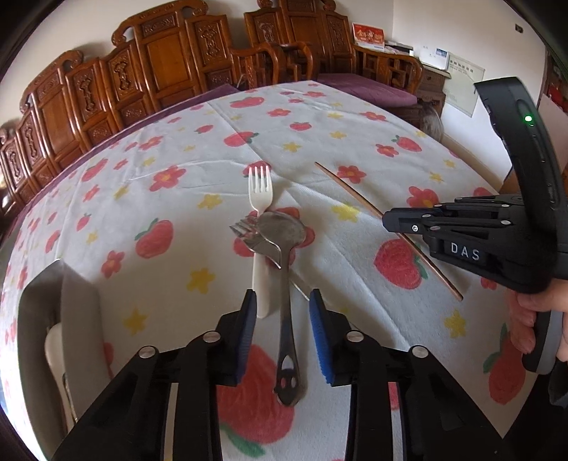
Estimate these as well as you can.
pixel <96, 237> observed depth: 8.2 inches
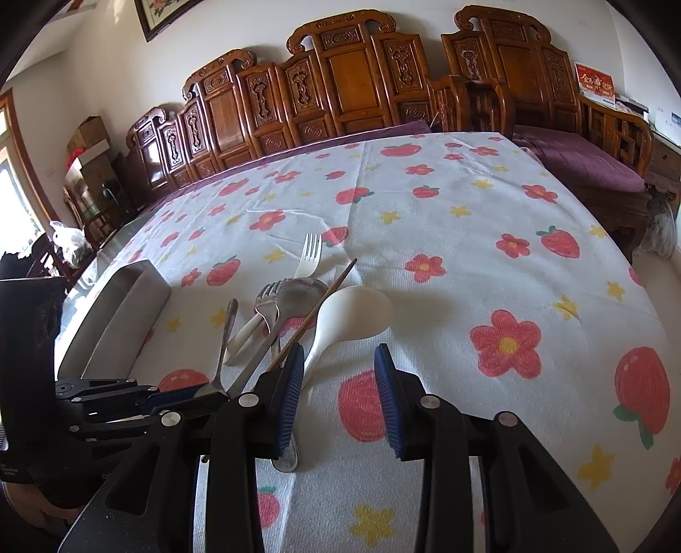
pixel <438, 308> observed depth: 7.4 inches
